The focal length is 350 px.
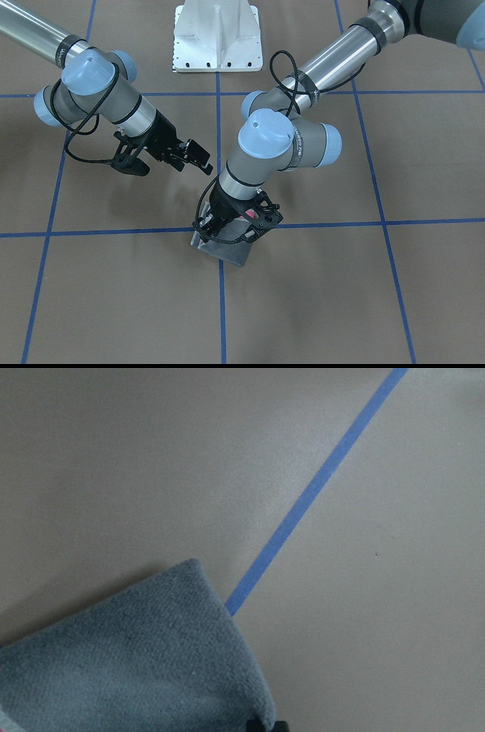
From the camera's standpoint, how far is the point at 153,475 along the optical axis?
202 millimetres

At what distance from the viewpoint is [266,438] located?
0.230 metres

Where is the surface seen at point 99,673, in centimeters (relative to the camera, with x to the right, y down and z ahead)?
(-6.6, 5.6, 16.3)

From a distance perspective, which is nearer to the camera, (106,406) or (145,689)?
(145,689)

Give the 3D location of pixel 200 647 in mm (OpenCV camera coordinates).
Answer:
(-20, 46, 168)

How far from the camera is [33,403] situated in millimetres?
177

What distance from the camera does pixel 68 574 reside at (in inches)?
7.30

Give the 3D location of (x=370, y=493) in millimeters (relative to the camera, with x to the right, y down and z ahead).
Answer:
(96, -44, 266)

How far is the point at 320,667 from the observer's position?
25.2cm

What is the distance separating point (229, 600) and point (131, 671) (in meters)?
0.077

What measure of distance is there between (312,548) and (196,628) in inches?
4.36

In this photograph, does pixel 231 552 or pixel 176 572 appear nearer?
pixel 176 572

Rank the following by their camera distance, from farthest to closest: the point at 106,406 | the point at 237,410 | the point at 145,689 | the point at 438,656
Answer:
1. the point at 438,656
2. the point at 237,410
3. the point at 106,406
4. the point at 145,689

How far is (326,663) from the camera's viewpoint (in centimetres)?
25.4

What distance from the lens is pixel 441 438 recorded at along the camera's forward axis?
294mm

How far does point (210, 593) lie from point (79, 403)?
0.122m

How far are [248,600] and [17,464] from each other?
14.8 cm

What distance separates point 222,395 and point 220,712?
7.03 inches

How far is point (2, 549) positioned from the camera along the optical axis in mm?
173

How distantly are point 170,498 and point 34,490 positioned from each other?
0.228ft

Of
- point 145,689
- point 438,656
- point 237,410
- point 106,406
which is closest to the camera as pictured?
point 145,689

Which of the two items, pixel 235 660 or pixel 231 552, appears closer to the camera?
pixel 235 660

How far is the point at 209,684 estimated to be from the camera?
0.539ft
